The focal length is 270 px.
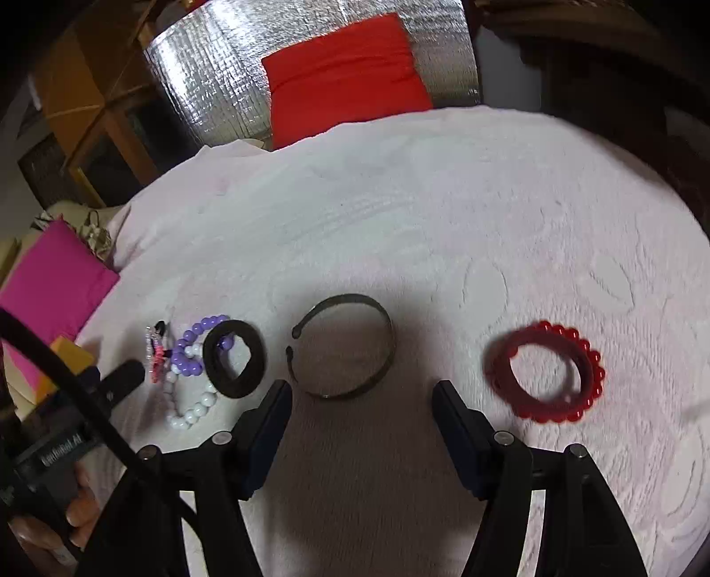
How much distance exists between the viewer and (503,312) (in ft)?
0.445

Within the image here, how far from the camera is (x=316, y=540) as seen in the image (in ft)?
0.301

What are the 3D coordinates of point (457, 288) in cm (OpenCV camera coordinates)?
(5.7, -1.4, 15.2)

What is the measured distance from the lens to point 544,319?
0.406 ft

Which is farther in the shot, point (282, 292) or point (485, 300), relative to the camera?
point (282, 292)

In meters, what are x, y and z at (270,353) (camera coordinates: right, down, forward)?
(-0.054, 0.025, 0.160)

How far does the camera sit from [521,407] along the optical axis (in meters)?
0.103

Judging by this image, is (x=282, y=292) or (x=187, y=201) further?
(x=187, y=201)

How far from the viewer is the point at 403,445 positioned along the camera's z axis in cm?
11.2

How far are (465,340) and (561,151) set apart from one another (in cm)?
29.8

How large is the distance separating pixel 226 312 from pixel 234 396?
0.258ft

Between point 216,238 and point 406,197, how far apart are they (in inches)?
8.70

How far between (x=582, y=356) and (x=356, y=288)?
0.457 feet

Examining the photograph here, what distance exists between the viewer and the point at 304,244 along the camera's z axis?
0.212m

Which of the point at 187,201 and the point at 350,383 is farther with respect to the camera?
the point at 187,201

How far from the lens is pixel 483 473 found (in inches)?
2.33

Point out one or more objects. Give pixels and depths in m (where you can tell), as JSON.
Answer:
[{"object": "metal open bangle", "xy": [344, 351]}, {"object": "white cloth", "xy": [400, 213], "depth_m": 0.204}, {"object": "black ring", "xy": [234, 357]}, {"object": "white bead bracelet", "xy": [193, 412]}, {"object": "red bead bracelet", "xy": [547, 372]}]

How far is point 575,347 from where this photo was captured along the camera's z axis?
108 millimetres
